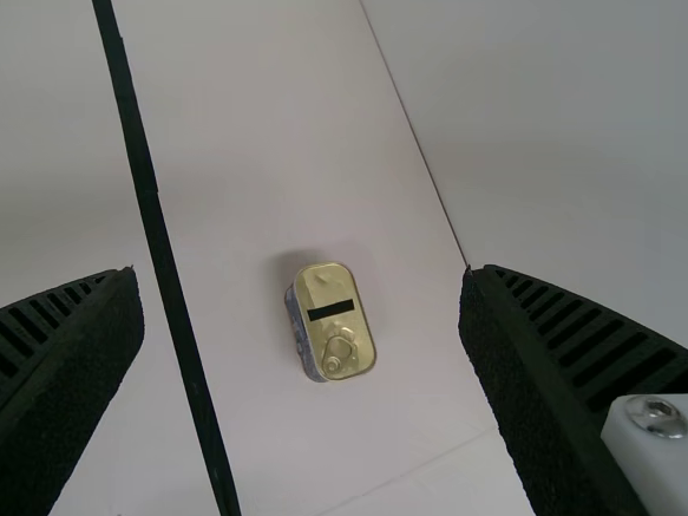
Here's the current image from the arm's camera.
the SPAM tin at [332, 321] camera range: 40cm
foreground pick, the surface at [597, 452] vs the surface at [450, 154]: The surface at [597, 452]
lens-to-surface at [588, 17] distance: 35cm
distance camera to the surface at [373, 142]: 54cm
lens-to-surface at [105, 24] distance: 46cm
